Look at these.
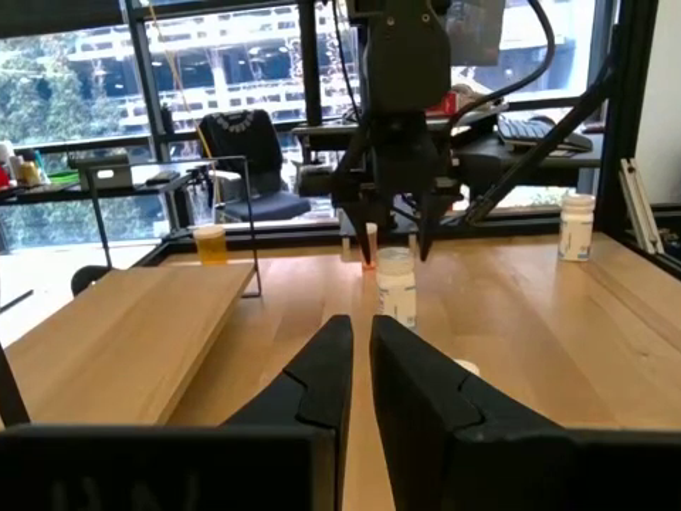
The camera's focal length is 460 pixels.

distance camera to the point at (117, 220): 3.39 m.
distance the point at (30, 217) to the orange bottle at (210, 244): 3.43 m.
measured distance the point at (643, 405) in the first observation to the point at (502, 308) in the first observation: 0.18 m.
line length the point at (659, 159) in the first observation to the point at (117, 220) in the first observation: 3.76 m.
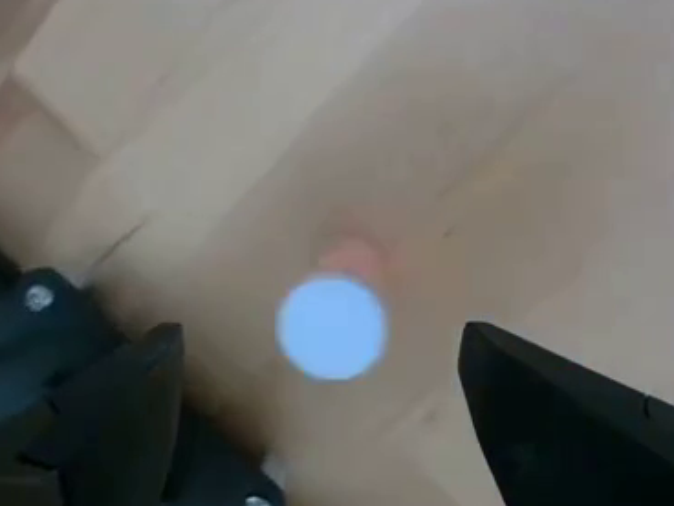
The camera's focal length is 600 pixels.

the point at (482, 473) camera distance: 0.22 m.
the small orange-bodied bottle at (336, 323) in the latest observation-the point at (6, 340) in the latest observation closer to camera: The small orange-bodied bottle at (336, 323) in the latest observation.
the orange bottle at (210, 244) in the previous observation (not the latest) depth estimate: 0.69 m.
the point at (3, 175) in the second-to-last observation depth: 2.20 m.
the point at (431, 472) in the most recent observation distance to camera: 0.22 m.
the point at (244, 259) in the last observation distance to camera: 0.21 m.
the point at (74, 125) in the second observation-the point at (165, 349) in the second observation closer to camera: The point at (165, 349) in the second observation.
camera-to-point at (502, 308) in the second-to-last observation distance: 0.52 m.
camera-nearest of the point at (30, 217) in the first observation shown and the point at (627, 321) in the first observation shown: The point at (627, 321) in the first observation shown.
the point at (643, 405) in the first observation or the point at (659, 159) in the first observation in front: The point at (643, 405) in the first observation.
